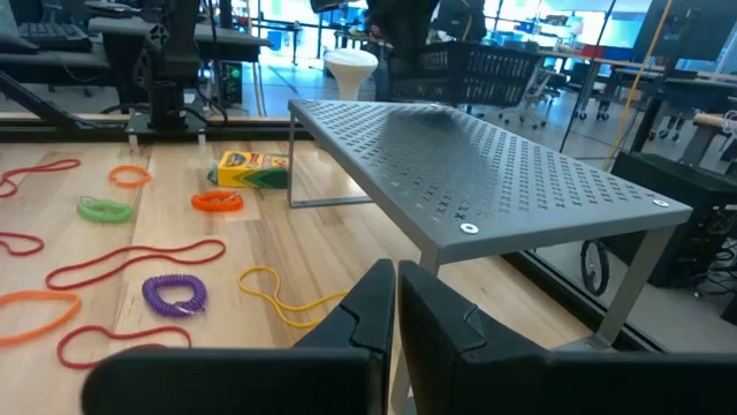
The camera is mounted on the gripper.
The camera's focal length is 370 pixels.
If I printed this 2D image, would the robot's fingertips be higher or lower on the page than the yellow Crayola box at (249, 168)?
Lower.

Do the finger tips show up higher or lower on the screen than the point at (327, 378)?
Higher.

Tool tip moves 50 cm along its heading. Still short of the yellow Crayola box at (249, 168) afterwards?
No.

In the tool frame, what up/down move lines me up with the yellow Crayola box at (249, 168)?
Down by 7.3 cm.

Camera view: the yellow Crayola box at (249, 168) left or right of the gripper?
left

